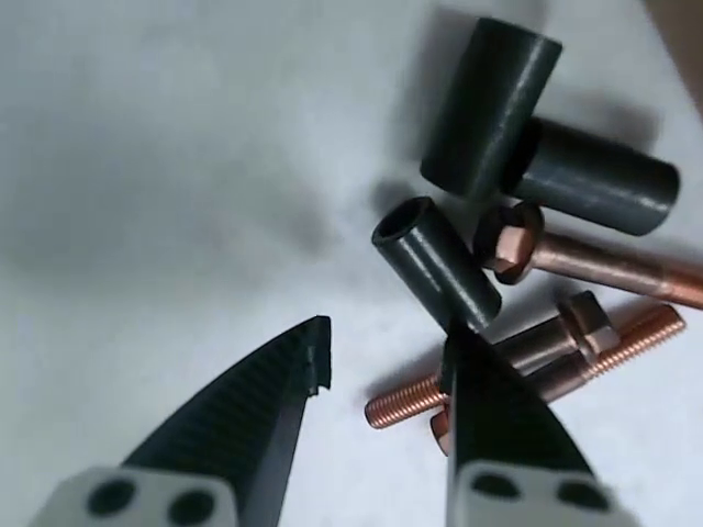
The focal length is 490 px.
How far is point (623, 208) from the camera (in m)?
0.112
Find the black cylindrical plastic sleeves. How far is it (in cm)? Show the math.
Position in the image: (436, 264)
Edges: (393, 211), (486, 327)
Span in the image = √((486 - 393)² + (327 - 211)²) = 149 px
Real span ≈ 3.9 cm
Distance from the camera = focal length × real span / span in the image = 490 × 3.9 / 149 = 12.8 cm
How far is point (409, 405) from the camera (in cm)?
14.7
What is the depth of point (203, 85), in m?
0.115
